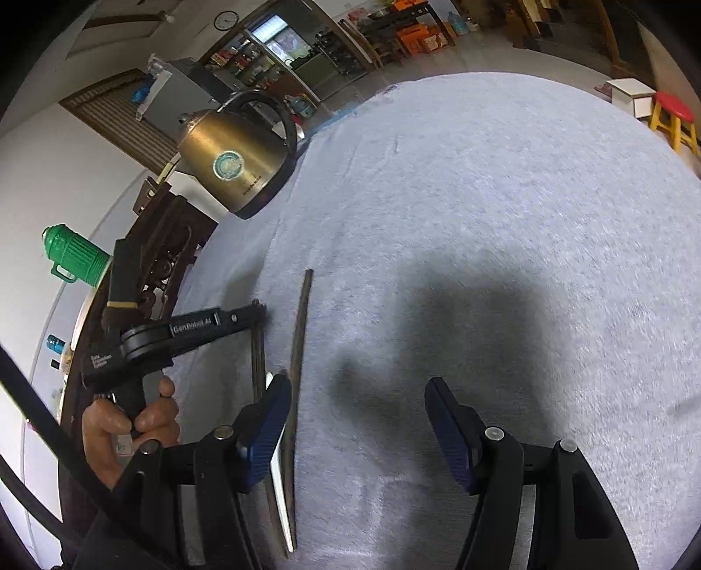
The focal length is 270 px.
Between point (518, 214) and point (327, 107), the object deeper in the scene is point (327, 107).
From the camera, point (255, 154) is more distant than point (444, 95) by 3.7 inches.
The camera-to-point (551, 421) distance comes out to 3.8 inches.
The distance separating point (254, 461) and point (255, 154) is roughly 17.4 inches.
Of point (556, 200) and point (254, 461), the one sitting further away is point (556, 200).
